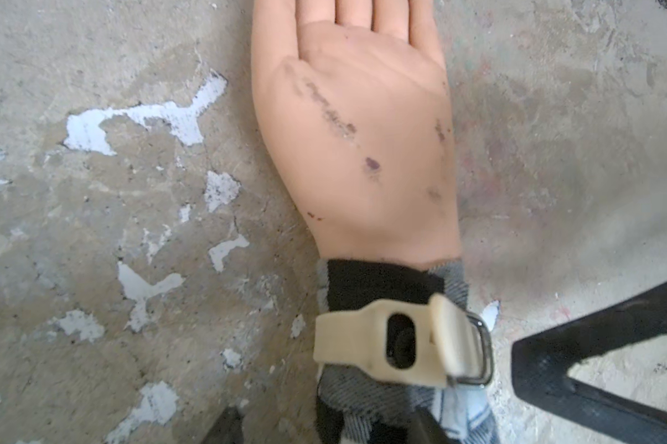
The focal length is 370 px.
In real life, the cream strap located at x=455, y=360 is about 54 millimeters long.
